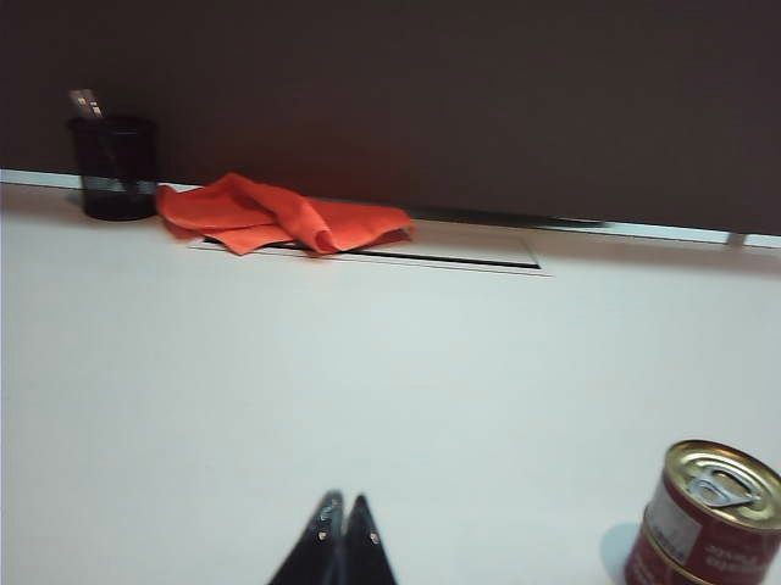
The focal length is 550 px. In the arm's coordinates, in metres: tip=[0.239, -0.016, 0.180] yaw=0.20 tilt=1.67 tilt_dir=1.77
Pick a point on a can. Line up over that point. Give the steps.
Can: pixel (714, 508)
Spot straight below the gripper: below the image
Error right in the image: about 0.150 m
Error up in the image: about 0.108 m
Image right, in the arm's axes = (cos(yaw), sin(yaw)) = (cos(0.20), sin(0.20)) = (0.980, 0.199)
Image up, in the arm's axes = (-sin(yaw), cos(yaw)) = (-0.199, 0.980)
Move = error right * image right + error up * image up = 0.150 * (0.980, 0.199) + 0.108 * (-0.199, 0.980) = (0.126, 0.136) m
Target = tip + move = (0.239, -0.016) + (0.126, 0.136) = (0.365, 0.120) m
Length of the move = sqrt(0.126^2 + 0.136^2) = 0.185 m
Lined up to begin with (within 0.02 m)? 0.185 >= 0.02, so no
